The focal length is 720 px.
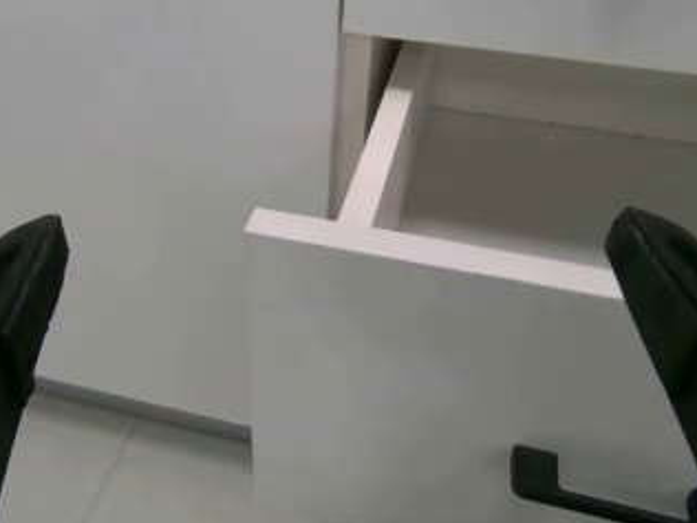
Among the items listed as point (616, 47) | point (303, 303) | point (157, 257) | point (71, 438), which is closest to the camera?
point (303, 303)

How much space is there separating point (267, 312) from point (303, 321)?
0.051 feet

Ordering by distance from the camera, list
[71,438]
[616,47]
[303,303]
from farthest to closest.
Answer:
[71,438] → [616,47] → [303,303]

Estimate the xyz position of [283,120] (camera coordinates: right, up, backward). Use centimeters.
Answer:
(-4.4, 9.3, -47.6)

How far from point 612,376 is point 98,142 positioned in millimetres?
384

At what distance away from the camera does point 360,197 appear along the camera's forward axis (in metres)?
0.381

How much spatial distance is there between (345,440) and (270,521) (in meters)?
0.407

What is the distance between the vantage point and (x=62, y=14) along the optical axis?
0.457m

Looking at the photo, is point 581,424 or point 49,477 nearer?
point 581,424

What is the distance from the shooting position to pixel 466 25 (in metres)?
0.422

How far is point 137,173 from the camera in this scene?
0.521m

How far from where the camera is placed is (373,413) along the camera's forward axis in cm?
33.1

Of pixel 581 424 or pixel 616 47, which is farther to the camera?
pixel 616 47

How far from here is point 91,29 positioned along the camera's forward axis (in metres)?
0.459

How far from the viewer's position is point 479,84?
654 mm

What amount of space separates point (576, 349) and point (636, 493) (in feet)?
0.300

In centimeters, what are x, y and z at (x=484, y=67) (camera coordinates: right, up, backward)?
(11.7, 16.9, -64.4)

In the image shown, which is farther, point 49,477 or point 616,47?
point 49,477

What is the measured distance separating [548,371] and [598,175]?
37.3 cm

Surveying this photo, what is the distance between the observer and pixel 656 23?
1.333ft

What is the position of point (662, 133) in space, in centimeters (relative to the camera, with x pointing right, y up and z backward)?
(27.4, 11.2, -65.6)

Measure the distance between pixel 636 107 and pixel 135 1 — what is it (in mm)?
431

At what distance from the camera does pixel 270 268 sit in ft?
0.943
